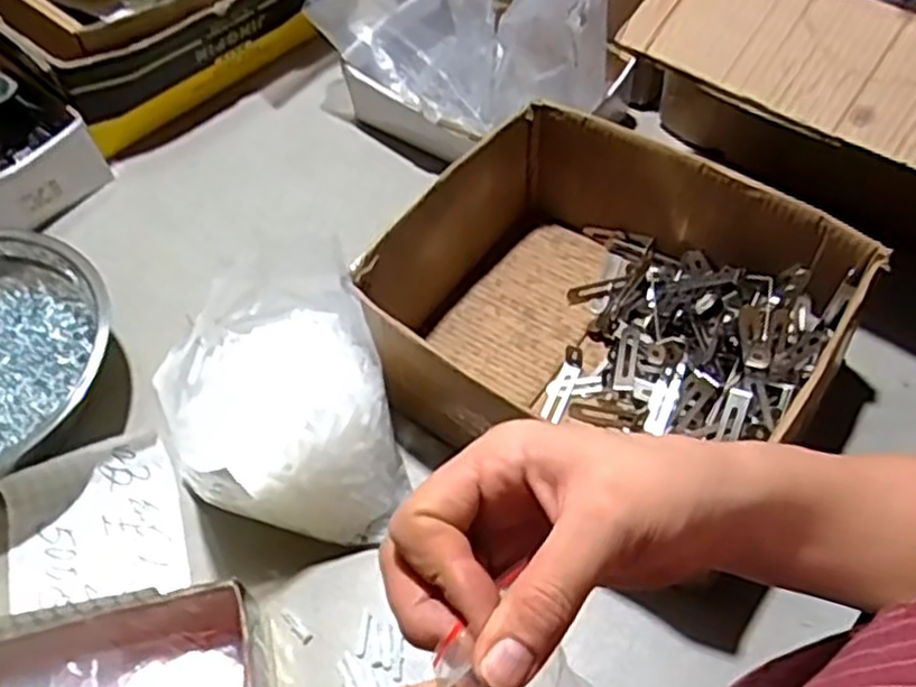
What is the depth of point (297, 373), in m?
0.536
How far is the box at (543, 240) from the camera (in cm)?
62.7
